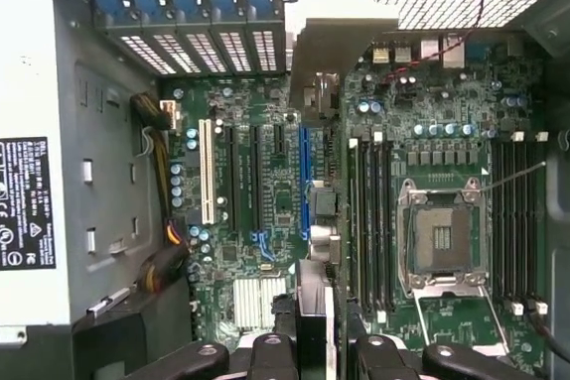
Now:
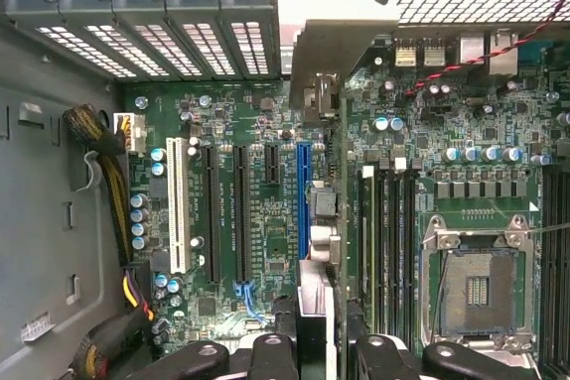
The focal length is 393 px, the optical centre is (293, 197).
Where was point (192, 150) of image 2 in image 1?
[218, 129]
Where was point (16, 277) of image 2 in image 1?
[106, 207]
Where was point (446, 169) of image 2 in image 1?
[415, 142]
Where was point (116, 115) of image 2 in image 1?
[162, 102]
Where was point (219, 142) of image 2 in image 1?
[239, 123]
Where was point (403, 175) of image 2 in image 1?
[381, 146]
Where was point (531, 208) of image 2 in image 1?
[483, 172]
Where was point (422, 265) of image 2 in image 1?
[398, 218]
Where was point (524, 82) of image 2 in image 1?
[475, 74]
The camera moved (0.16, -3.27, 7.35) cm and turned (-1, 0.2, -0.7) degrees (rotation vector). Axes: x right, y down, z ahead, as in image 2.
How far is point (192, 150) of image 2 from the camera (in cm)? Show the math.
Same point in image 1: (218, 129)
Lens distortion: small
Corrected for the turn = (218, 129) rotated by (1, -0.2, 0.7) degrees = (217, 121)
Parallax in y = 121 − 150 = -29 px
Pixels from centre = 121 − 197 = -76 px
Depth = (focal length × move down − pixels from centre × move ahead) ÷ parallax = (393 × (-3.27) − (-76) × 7.35) ÷ (-29) = (-1285.11 − (-558.6)) ÷ (-29) = -726.51 ÷ (-29) = 25.1 cm
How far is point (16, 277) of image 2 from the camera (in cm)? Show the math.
Same point in image 1: (106, 207)
Lens distortion: small
Corrected for the turn = (106, 207) rotated by (1, -0.2, 0.7) degrees = (104, 198)
Parallax in x = 104 − 16 = 88 px
Pixels from centre = 104 − 293 = -189 px
Depth = (focal length × move right − pixels from centre × move ahead) ÷ parallax = (393 × 0.16 − (-189) × 7.35) ÷ 88 = (62.88 − (-1389.15)) ÷ 88 = 1452.03 ÷ 88 = 16.5 cm
